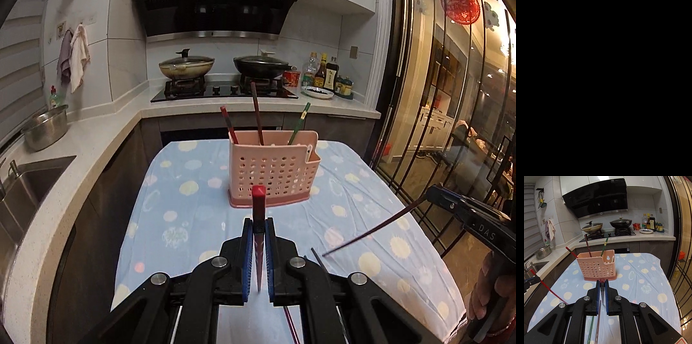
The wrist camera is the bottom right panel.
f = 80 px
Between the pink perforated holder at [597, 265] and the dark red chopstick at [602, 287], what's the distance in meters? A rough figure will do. Approx. 0.27 meters.
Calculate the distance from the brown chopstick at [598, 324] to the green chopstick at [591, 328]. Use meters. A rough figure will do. Approx. 0.03 meters.
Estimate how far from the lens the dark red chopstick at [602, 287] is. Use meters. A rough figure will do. Approx. 0.11 meters.
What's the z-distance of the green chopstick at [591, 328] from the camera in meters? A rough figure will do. Approx. 0.20 meters.
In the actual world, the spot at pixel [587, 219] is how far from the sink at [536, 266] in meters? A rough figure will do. Approx. 1.16 meters.
